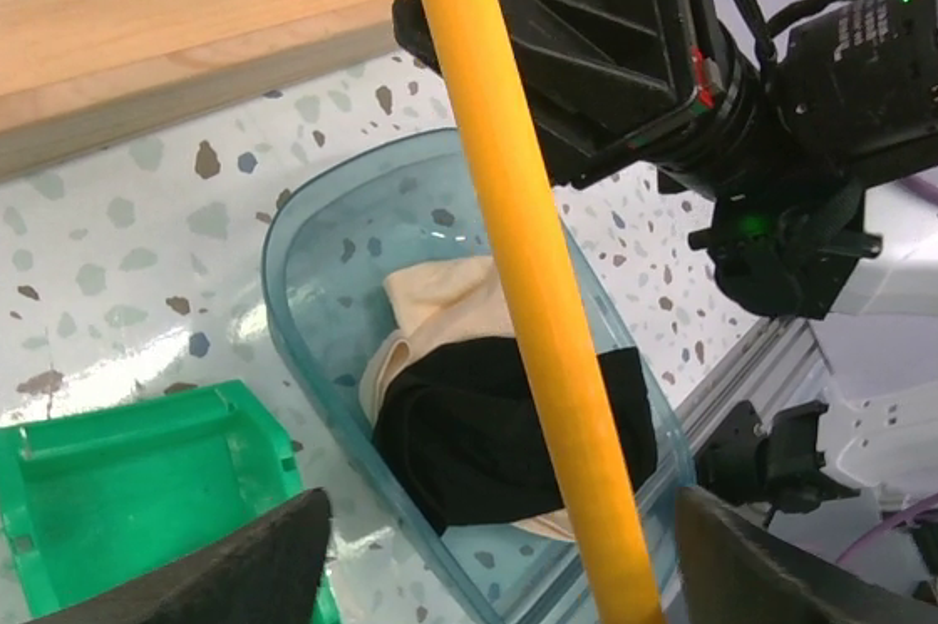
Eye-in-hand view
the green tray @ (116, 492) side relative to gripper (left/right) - Left
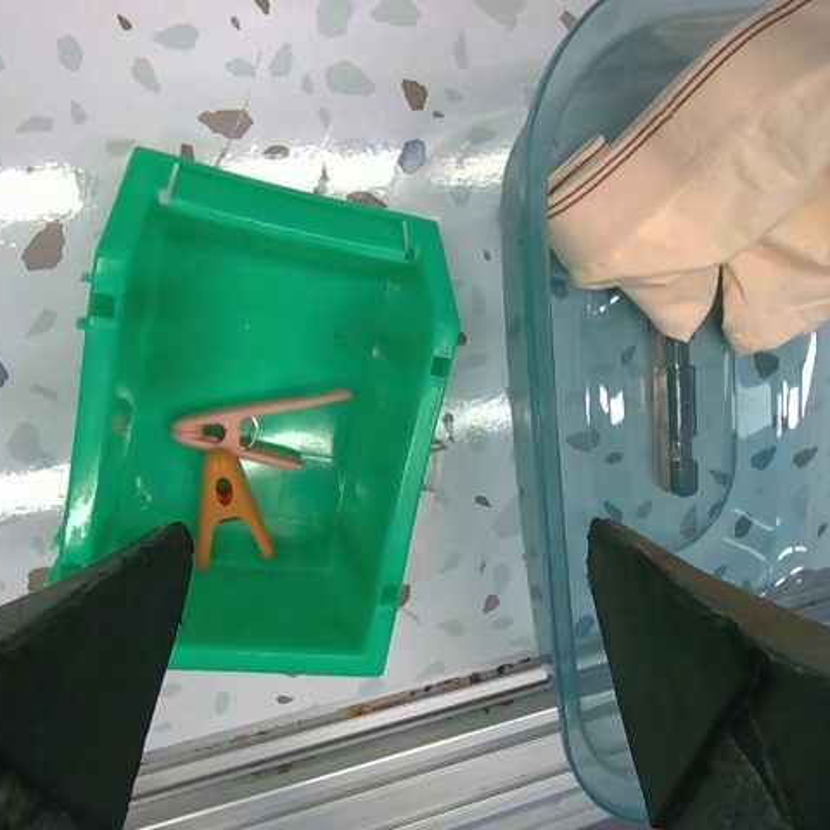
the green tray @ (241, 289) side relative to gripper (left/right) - Left
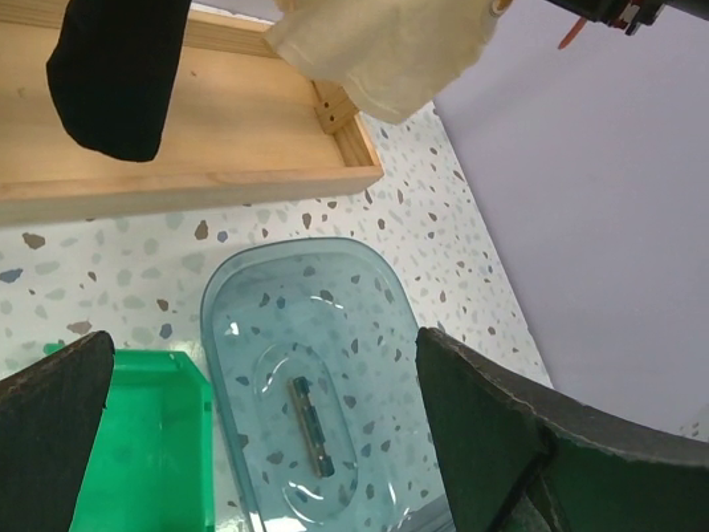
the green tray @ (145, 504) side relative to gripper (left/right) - Left
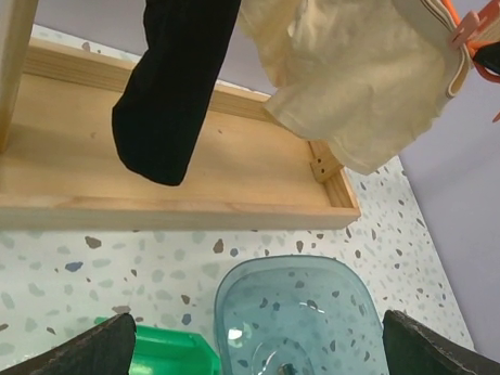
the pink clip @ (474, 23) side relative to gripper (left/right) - Right
